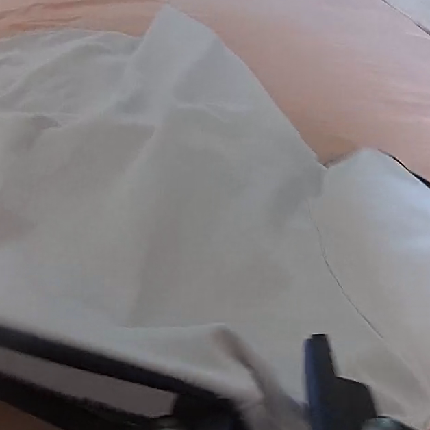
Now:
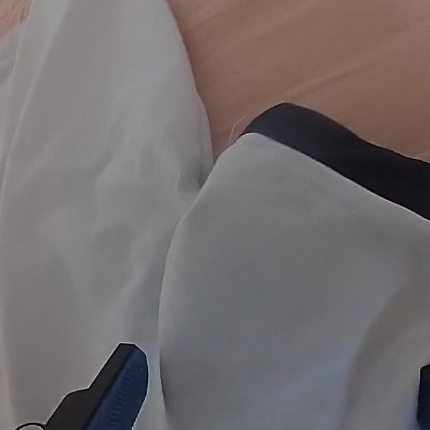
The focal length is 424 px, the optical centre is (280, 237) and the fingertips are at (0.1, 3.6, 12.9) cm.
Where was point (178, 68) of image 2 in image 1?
[280, 112]
